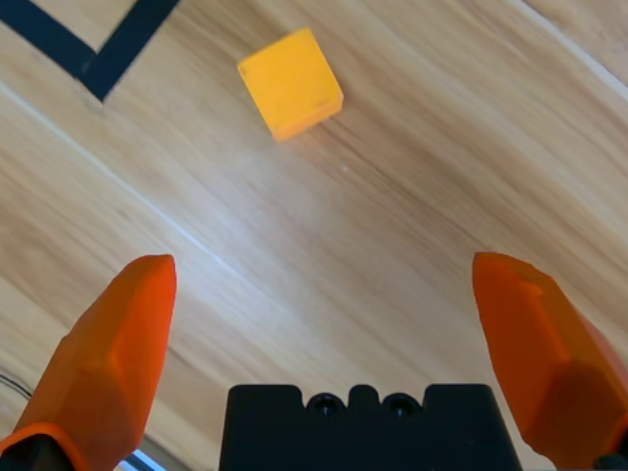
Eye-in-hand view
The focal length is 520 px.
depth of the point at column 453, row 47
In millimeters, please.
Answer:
Approx. 291 millimeters
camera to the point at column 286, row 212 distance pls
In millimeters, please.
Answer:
Approx. 300 millimeters
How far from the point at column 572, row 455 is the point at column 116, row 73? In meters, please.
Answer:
Approx. 0.286 meters
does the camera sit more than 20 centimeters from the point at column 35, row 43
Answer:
Yep
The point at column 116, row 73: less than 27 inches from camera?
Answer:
Yep
